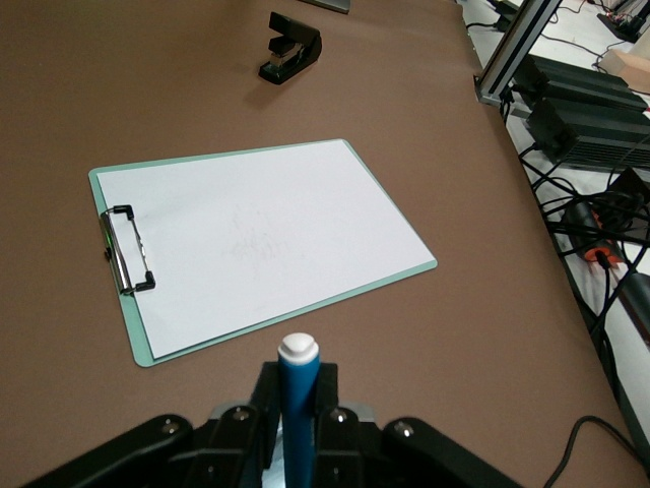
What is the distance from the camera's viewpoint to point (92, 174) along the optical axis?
38.9 cm

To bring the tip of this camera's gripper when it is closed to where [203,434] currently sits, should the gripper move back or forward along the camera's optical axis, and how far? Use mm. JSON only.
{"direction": "back", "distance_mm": 47}

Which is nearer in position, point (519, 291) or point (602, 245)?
point (519, 291)

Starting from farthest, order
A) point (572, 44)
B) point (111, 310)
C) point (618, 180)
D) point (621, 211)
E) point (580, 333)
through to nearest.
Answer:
point (572, 44) → point (618, 180) → point (621, 211) → point (580, 333) → point (111, 310)

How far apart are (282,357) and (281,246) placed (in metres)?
0.252

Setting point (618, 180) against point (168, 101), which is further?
point (618, 180)

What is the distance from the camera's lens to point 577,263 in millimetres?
516

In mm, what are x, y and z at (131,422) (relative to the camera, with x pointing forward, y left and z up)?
(266, 134, -121)

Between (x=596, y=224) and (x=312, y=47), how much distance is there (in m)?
0.493

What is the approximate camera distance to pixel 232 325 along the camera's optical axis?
325 mm

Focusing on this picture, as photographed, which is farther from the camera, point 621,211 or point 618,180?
point 618,180

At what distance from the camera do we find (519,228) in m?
0.516

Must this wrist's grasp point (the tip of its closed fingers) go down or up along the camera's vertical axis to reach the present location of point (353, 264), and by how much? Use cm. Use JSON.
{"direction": "up", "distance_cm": 4.0}

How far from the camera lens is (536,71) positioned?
0.765 meters

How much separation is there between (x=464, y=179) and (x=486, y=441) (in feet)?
1.151

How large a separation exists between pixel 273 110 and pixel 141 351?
365mm

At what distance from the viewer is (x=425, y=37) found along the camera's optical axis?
855 millimetres

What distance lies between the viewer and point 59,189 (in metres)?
0.368

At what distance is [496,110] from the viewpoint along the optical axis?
2.369 feet

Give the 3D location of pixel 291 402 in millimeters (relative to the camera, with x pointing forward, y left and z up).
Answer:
(150, 14, -60)

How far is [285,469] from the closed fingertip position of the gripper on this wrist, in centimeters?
3.8

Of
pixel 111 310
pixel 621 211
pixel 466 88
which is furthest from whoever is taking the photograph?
pixel 466 88

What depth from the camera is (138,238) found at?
35.1cm

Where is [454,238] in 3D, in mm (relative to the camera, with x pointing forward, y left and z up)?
(471, -152, 9)

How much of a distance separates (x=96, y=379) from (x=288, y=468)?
18.5 centimetres

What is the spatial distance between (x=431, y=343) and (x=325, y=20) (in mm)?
679

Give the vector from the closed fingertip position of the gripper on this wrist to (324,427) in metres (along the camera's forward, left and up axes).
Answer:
(-0.051, -0.010, 0.007)
